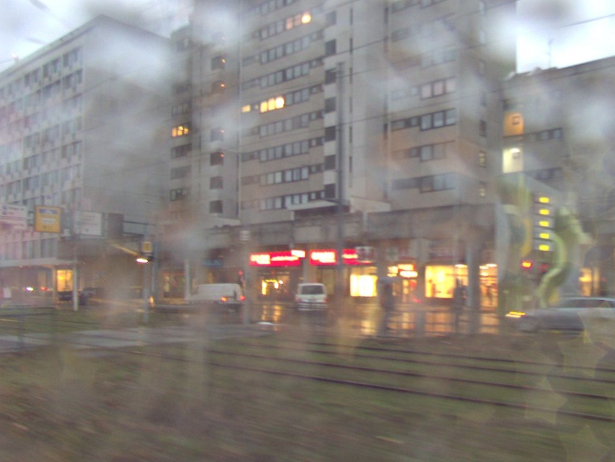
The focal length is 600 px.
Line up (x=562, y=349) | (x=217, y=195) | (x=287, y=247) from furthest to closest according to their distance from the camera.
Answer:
(x=217, y=195) > (x=287, y=247) > (x=562, y=349)

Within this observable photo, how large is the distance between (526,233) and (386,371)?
2578cm

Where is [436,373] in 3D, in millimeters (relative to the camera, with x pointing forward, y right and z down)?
(10965, 2409, 2570)

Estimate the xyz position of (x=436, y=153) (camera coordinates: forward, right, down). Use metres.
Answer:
(56.05, 12.06, -7.01)

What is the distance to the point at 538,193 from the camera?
3416 cm

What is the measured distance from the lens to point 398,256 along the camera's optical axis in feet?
137

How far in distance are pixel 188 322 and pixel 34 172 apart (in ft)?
81.8

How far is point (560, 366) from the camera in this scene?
1196cm

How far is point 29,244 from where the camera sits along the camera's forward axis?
44008 mm

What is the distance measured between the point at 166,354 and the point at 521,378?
7.95 metres

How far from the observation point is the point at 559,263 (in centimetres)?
3295

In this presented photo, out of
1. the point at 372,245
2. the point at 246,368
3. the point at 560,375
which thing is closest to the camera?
the point at 560,375

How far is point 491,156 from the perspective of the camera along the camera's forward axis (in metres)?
56.5

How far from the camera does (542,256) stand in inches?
1321

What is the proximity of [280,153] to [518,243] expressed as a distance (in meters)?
39.4

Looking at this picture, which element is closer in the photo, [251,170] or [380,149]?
[380,149]

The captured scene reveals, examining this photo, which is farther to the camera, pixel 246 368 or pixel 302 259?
pixel 302 259

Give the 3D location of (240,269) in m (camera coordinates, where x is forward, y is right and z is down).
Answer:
(53.64, -5.89, 3.30)

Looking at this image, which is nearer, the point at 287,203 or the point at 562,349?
the point at 562,349

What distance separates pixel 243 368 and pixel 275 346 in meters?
4.35

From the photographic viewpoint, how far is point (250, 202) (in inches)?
2774

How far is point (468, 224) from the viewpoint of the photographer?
36.7 metres

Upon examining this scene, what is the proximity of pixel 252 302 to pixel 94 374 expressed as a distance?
42059mm
